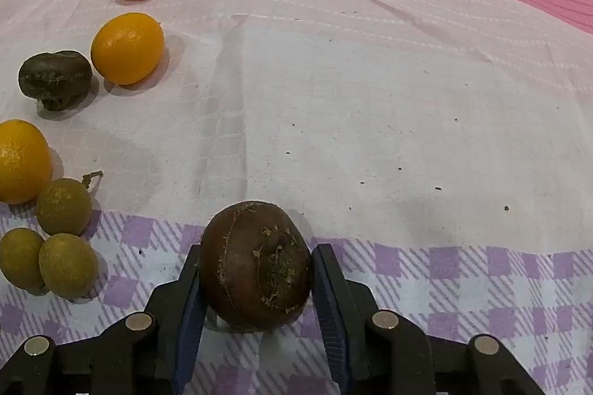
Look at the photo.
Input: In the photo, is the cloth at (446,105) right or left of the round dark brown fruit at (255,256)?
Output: Right
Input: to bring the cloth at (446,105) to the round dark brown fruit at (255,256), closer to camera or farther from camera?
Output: Closer
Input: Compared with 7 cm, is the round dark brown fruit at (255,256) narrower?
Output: Yep
